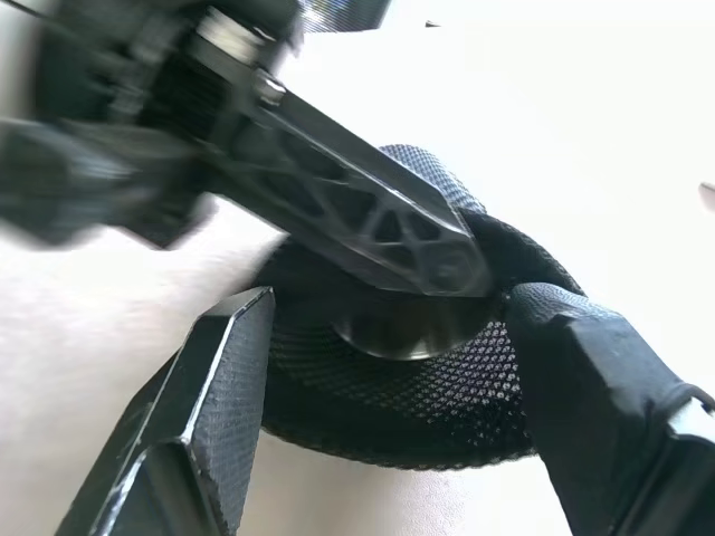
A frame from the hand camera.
From the viewpoint of this photo, the point at (616, 409) is 2.2 inches away.
From the viewpoint of this photo, the point at (150, 306) is 7.1 inches away.
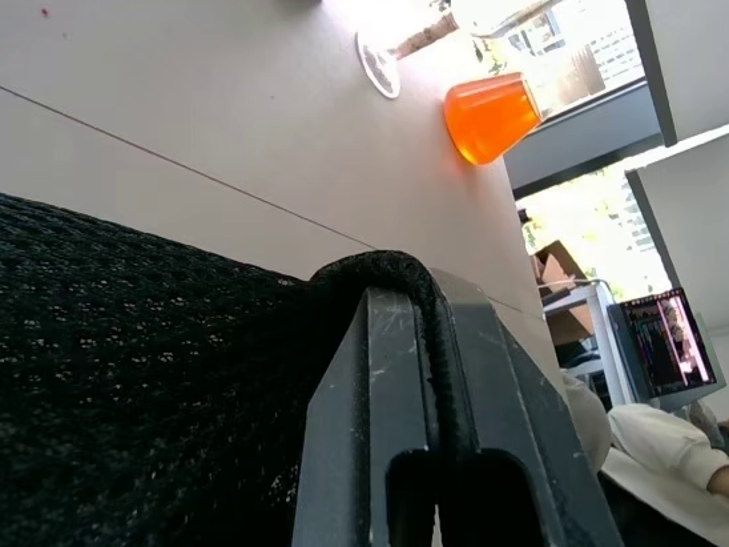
From the viewpoint of this photo, the black drawstring pouch located at (117, 387) is 3.3 inches away.
From the viewpoint of this photo, the point at (350, 165) is 14.5 inches away.
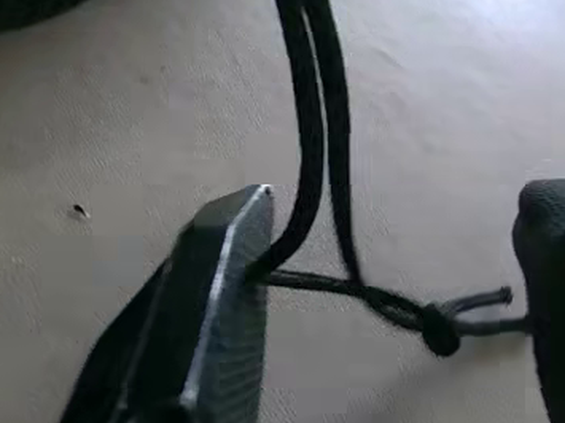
From the viewpoint of this photo, the point at (264, 226) is 4.0 inches away.
From the viewpoint of this photo, the point at (484, 8) is 6.7 inches away.
